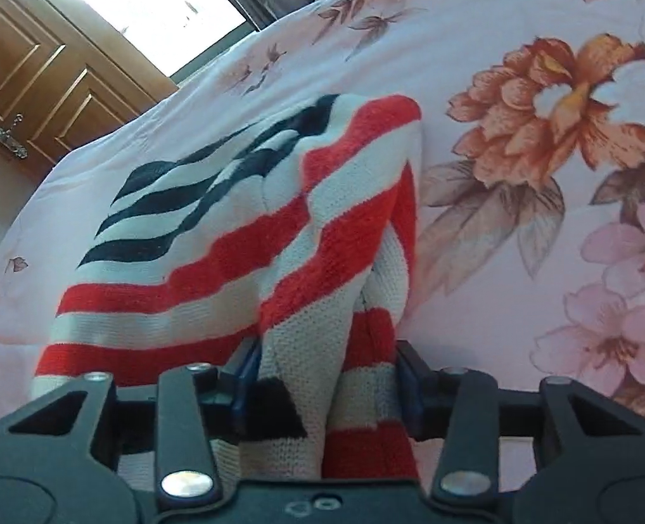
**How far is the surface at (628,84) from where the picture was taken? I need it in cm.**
16 centimeters

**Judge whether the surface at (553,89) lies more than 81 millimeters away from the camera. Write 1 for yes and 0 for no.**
1

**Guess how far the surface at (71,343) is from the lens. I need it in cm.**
20 centimeters

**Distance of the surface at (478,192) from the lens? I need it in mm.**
182 millimeters

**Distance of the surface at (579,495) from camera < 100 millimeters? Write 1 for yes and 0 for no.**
1

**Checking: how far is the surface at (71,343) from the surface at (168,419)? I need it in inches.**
6 inches

